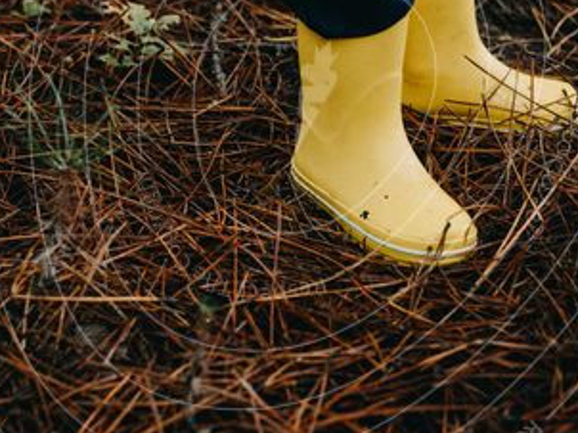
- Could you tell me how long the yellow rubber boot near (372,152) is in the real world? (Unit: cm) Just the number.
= 22
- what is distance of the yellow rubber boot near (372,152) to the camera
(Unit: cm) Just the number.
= 91
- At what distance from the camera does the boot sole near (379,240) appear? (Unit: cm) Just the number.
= 88
